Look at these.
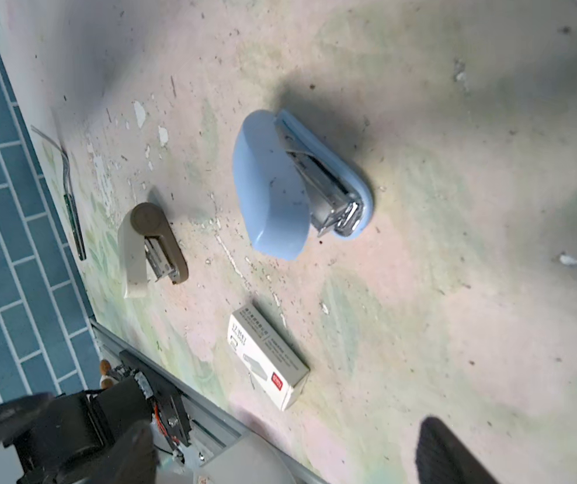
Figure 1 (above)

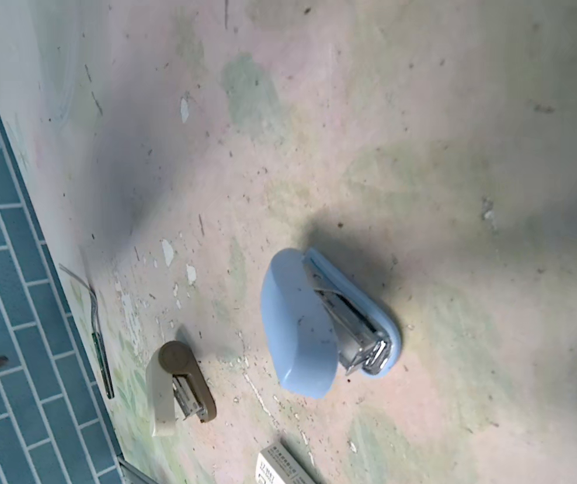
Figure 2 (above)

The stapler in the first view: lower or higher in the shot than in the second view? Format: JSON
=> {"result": "higher"}
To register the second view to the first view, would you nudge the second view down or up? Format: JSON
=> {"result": "up"}
